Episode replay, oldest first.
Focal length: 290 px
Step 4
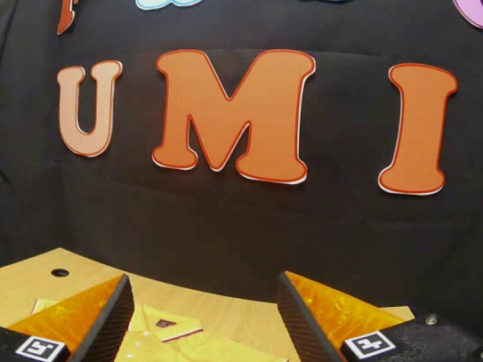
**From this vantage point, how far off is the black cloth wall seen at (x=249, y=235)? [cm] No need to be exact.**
Approximately 64 centimetres.

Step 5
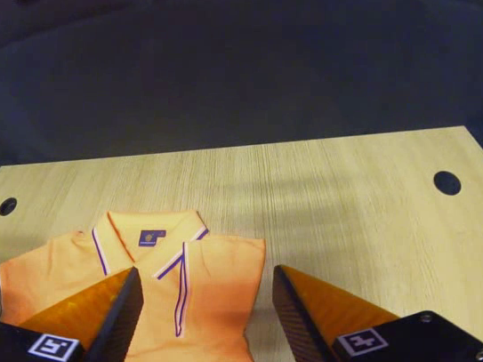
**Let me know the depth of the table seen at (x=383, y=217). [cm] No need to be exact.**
Approximately 36 centimetres.

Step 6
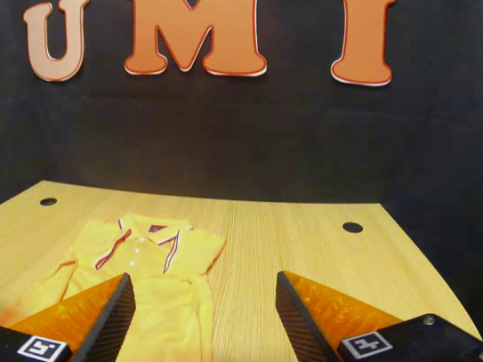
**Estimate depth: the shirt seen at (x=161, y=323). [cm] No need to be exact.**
Approximately 33 centimetres.

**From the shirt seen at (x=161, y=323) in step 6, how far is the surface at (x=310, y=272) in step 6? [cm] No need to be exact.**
Approximately 27 centimetres.

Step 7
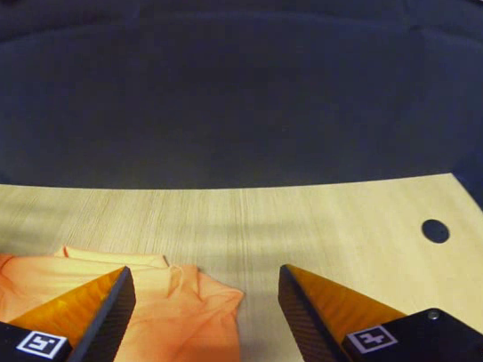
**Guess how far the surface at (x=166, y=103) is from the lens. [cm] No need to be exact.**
Approximately 32 centimetres.

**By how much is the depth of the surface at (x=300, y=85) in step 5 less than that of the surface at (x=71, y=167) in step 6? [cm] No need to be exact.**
40 centimetres.

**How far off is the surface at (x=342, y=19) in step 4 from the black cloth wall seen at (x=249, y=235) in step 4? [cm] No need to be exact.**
Approximately 57 centimetres.

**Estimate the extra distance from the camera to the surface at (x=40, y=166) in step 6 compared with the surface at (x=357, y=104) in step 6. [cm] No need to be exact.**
Approximately 14 centimetres.

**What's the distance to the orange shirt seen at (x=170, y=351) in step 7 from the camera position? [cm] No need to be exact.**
Approximately 23 centimetres.

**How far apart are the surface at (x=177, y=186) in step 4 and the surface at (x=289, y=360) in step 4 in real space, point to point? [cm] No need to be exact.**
Approximately 50 centimetres.

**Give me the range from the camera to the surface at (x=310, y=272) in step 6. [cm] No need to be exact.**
Approximately 47 centimetres.

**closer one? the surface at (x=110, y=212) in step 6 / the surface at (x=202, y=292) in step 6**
The surface at (x=202, y=292) in step 6.

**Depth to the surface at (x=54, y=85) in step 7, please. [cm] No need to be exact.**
Approximately 28 centimetres.

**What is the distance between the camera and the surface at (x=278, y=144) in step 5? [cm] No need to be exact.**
Approximately 49 centimetres.

